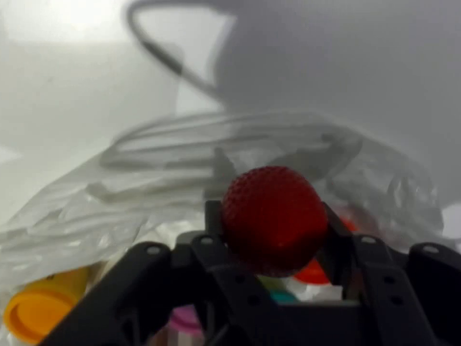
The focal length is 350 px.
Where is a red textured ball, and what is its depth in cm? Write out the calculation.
Position in the image: (273, 218)
Edge pixels: (222, 226), (327, 224)
Span in pixels = sqrt((327 - 222)^2 + (226 - 224)^2) = 105 px
Physical span: about 4.3 cm
Distance = focal length * physical span / span in pixels = 350 * 4.3 / 105 = 14.3 cm
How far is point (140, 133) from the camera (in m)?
0.238
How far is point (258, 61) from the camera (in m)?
0.219
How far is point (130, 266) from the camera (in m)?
0.109
